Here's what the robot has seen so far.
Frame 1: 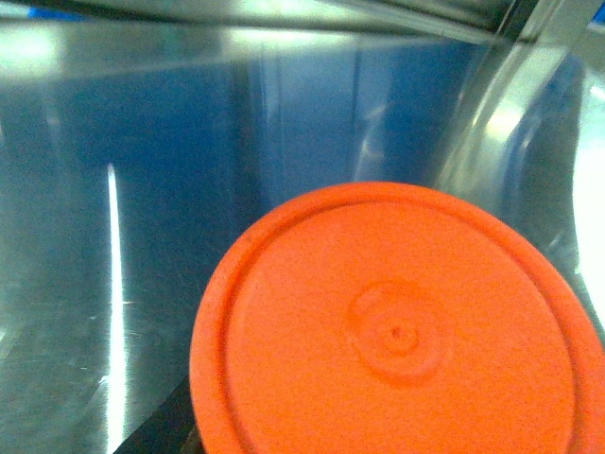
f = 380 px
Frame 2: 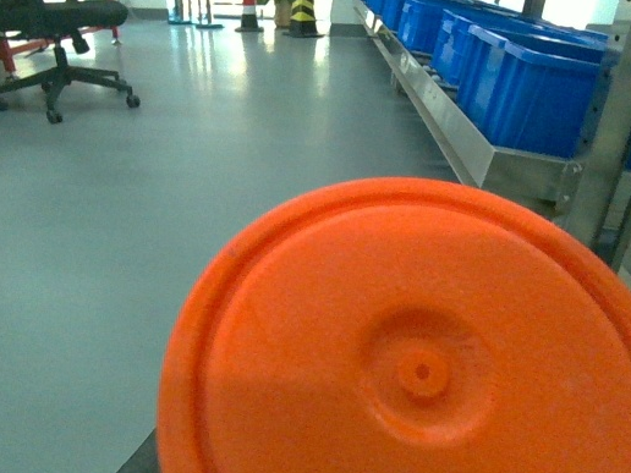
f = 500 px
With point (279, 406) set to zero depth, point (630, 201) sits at sixty-eight centimetres.
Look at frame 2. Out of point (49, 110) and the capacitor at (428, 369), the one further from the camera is point (49, 110).
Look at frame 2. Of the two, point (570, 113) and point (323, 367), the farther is point (570, 113).
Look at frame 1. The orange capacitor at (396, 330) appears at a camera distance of six centimetres.
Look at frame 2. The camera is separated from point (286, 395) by seven centimetres.
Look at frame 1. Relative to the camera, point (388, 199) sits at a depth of seven centimetres.
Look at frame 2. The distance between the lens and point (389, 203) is eight centimetres.
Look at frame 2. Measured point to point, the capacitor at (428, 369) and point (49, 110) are two hundred thirty-four centimetres apart.
